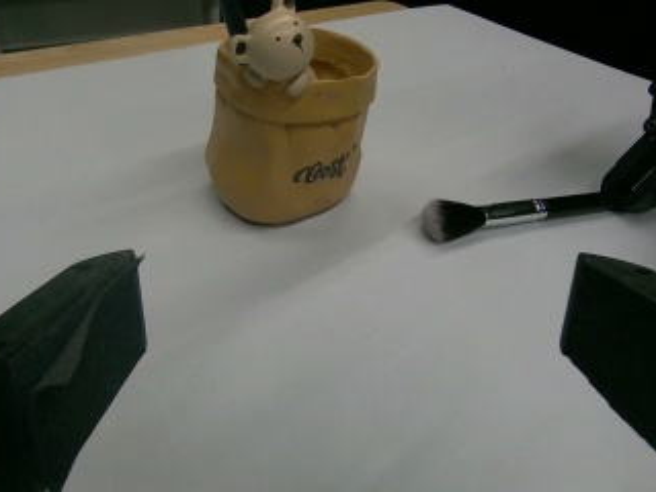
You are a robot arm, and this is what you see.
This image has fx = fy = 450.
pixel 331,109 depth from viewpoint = 199 mm
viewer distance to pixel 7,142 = 257 mm
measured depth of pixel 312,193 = 227 mm
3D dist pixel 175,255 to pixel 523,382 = 164 mm
